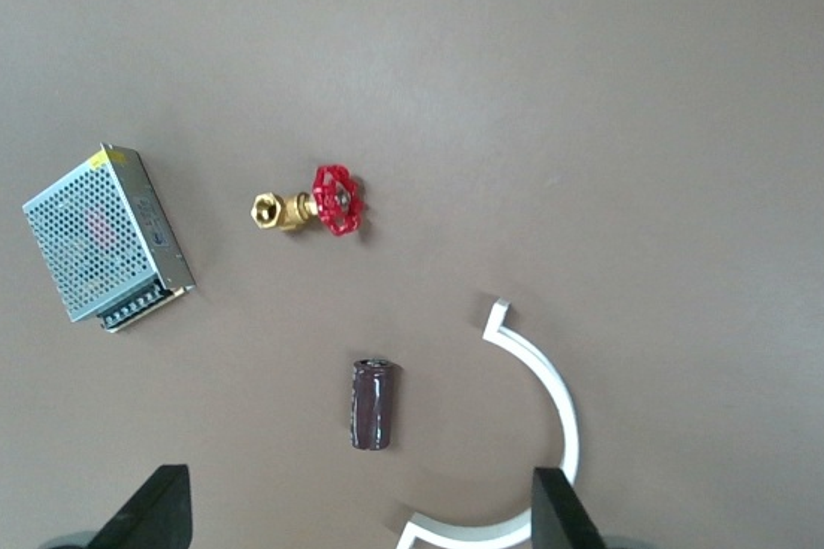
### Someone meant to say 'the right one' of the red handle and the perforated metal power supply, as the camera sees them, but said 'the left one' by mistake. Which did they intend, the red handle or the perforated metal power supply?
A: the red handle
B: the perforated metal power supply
A: the red handle

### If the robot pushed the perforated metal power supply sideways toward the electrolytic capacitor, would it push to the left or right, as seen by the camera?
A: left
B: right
B: right

